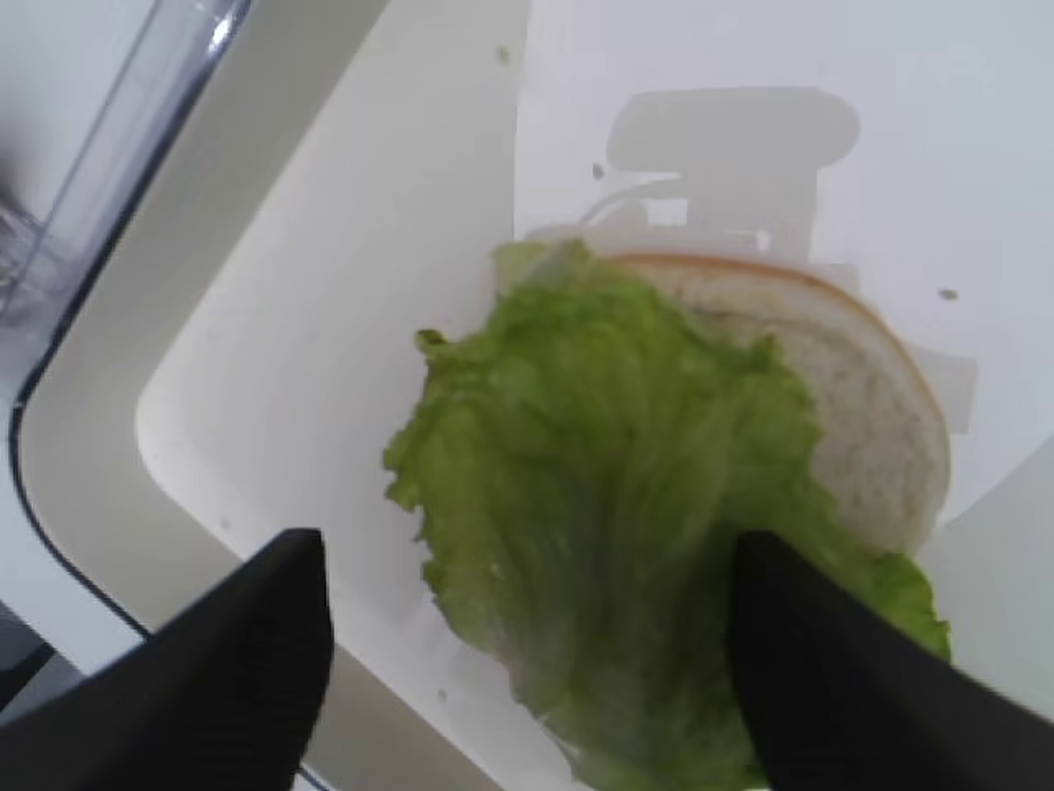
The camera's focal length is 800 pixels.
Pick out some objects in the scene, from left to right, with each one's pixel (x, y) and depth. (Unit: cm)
- clear plastic container: [94, 94], 16.4 cm
- white tray: [241, 371], 17.5 cm
- green lettuce leaf: [585, 468], 12.0 cm
- bread bun: [881, 452], 13.4 cm

